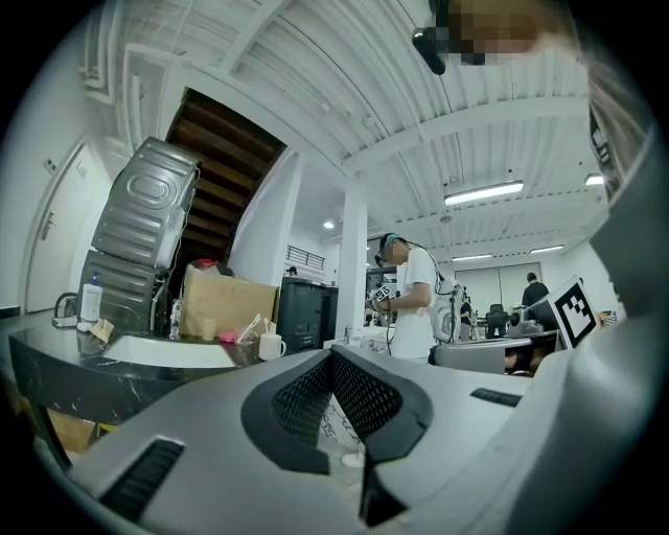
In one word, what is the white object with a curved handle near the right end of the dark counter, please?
Mug
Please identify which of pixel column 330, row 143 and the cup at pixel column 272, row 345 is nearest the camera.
the cup at pixel column 272, row 345
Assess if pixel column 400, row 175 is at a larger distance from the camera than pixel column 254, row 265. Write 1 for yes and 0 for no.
1
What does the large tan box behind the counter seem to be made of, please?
Brown cardboard
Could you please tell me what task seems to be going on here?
A gripper seems to be held or moved near a dark counter with a sink, though the exact task isn't clear.
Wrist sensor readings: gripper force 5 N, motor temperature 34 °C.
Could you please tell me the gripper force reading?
The gripper force reading is 5 N.
